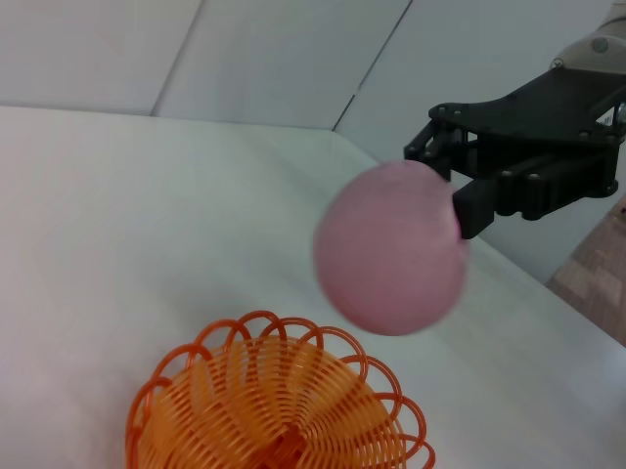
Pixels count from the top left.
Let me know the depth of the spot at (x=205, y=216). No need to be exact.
0.49 m.

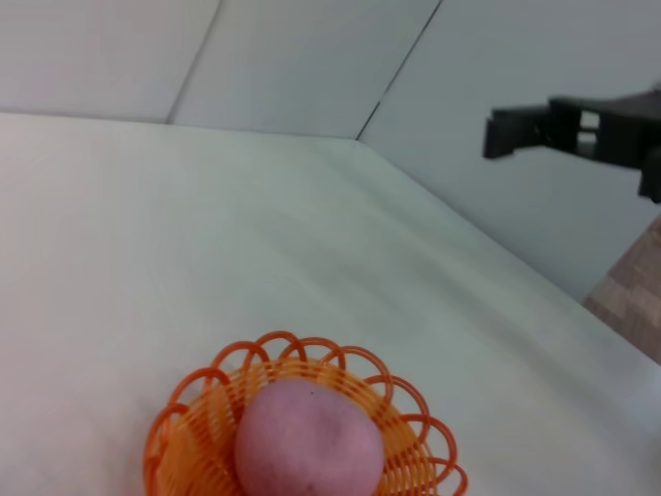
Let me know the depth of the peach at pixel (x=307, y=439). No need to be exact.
0.26 m.

